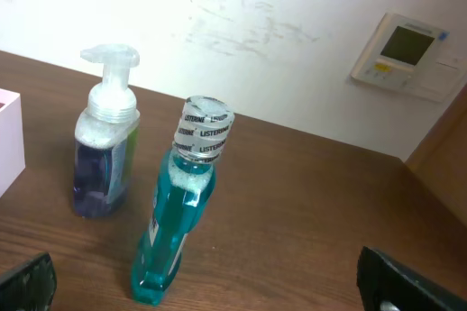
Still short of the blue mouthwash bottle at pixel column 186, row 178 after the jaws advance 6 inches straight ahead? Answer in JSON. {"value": false}
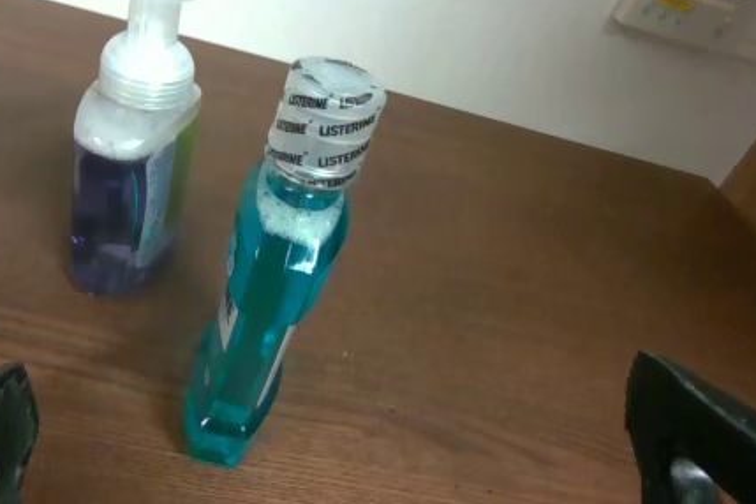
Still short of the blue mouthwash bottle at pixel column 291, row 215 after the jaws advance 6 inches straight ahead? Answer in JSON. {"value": false}
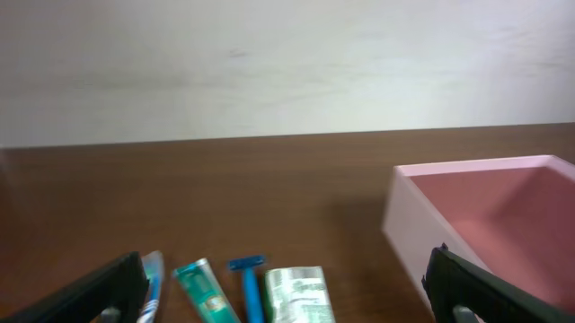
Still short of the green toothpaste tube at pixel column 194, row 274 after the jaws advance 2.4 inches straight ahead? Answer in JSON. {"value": true}
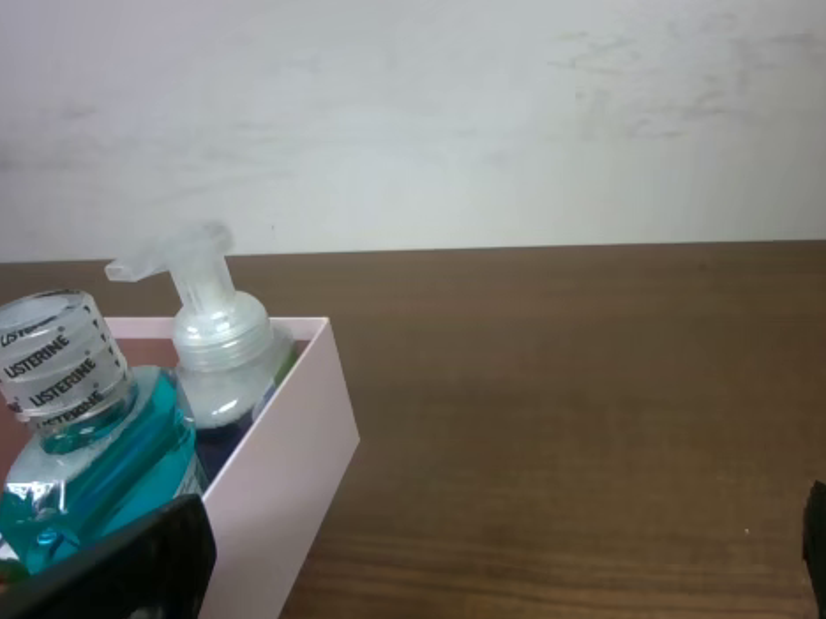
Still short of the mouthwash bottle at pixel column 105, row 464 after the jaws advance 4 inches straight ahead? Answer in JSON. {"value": false}
